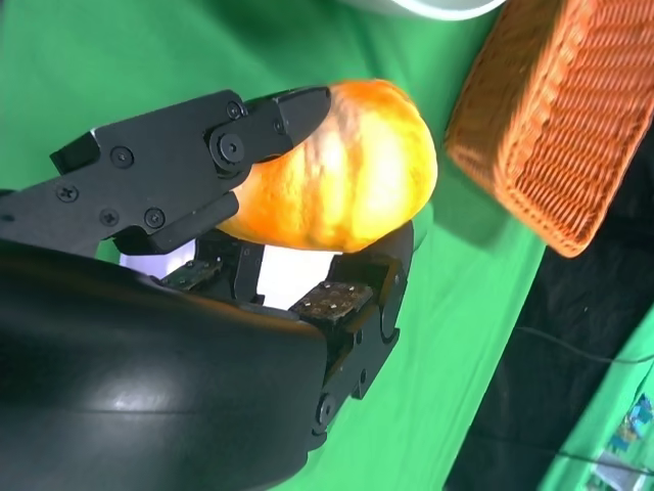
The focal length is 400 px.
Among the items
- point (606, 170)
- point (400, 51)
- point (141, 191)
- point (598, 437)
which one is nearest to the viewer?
point (141, 191)

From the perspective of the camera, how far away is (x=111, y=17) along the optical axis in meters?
0.185

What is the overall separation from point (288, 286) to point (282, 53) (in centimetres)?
15.0

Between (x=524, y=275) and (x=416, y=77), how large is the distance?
302mm

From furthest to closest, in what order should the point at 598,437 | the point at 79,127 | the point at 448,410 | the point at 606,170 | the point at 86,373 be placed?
the point at 598,437 > the point at 448,410 > the point at 606,170 > the point at 79,127 > the point at 86,373

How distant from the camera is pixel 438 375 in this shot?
0.433 m

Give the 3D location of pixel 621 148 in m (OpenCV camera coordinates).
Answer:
(0.270, -0.089, 0.367)

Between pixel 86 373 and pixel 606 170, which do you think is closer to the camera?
pixel 86 373

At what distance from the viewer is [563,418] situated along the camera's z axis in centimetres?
65.6

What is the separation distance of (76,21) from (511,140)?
25.1cm

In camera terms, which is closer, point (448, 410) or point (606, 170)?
point (606, 170)

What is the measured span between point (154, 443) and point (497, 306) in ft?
1.517

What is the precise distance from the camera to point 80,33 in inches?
7.06

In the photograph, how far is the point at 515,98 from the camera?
0.266 m

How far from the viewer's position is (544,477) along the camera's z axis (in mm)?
648

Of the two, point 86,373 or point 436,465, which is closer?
point 86,373

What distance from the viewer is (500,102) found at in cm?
28.3

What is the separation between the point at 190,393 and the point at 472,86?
13.00 inches

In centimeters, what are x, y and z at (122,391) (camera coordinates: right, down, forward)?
(-3.3, 2.3, 6.3)

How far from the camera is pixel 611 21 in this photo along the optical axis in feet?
1.298

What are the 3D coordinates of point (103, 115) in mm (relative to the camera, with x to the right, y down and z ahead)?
(-112, -63, 192)

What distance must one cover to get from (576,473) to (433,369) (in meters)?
0.426

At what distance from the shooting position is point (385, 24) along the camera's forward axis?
272 mm
